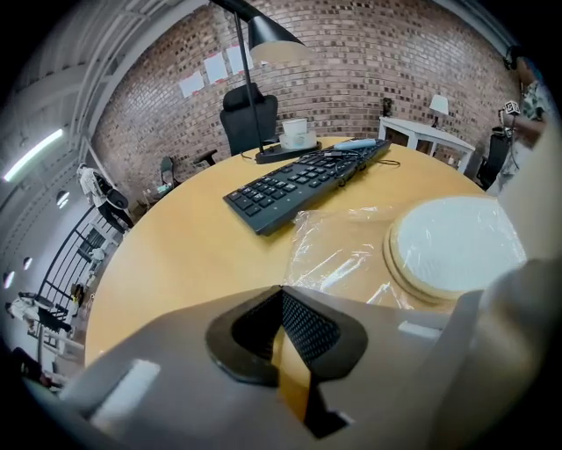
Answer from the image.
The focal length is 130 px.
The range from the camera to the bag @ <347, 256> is 117 mm.
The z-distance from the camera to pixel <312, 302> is 78 mm.
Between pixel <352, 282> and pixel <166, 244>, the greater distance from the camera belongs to pixel <166, 244>.
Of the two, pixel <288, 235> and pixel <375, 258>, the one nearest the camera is pixel <375, 258>.
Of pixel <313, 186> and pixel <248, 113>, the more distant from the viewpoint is pixel <248, 113>.
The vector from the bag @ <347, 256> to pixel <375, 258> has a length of 27 mm.
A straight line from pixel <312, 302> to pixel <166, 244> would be 254 mm long.
